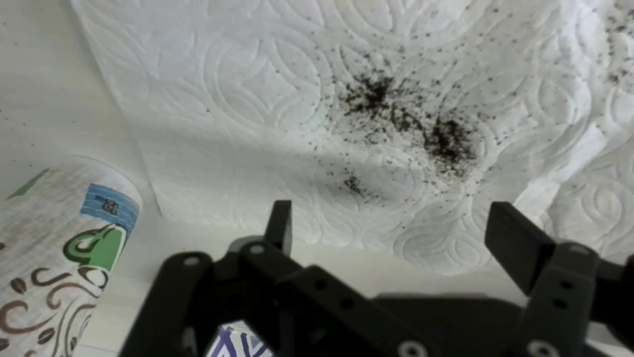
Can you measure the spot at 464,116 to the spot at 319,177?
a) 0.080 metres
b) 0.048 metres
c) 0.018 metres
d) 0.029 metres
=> a
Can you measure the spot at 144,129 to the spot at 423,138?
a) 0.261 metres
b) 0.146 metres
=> b
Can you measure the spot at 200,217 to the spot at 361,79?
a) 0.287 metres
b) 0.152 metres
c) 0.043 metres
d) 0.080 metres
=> b
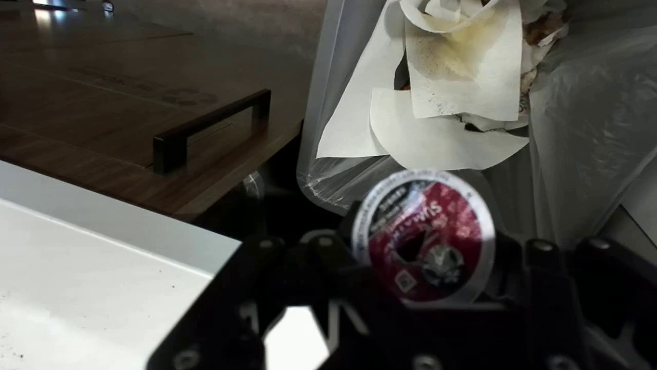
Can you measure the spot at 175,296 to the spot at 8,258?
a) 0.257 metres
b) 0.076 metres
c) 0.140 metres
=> c
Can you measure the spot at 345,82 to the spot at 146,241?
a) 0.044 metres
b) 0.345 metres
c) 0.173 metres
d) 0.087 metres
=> b
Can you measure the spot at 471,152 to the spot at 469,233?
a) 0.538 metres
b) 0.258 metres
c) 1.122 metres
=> a
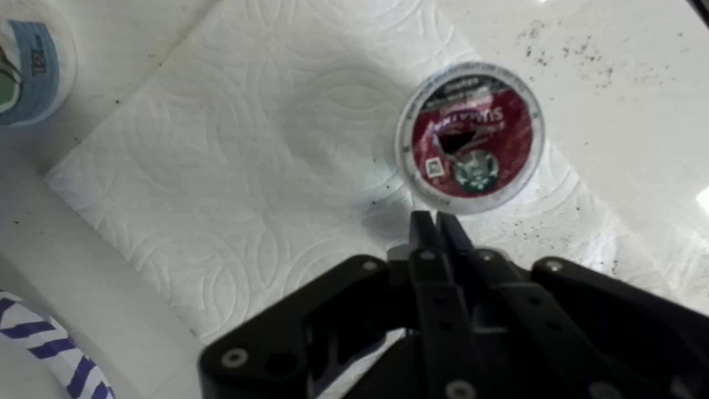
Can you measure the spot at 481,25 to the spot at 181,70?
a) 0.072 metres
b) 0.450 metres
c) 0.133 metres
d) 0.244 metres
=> c
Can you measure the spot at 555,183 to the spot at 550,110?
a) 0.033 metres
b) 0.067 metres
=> a
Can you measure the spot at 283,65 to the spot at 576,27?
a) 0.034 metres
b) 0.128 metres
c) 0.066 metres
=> b
